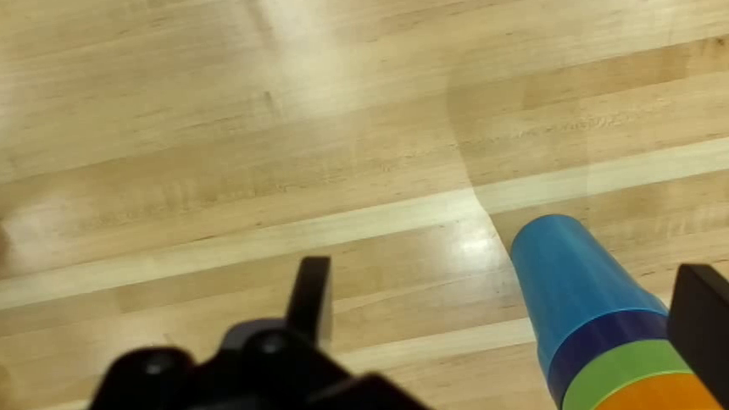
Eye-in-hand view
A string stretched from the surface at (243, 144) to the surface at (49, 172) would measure 14.7 centimetres.
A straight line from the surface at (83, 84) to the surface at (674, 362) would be 41.4 centimetres long.
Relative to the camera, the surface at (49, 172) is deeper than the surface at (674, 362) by 17.0 centimetres.
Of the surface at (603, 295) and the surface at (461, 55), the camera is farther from the surface at (461, 55).
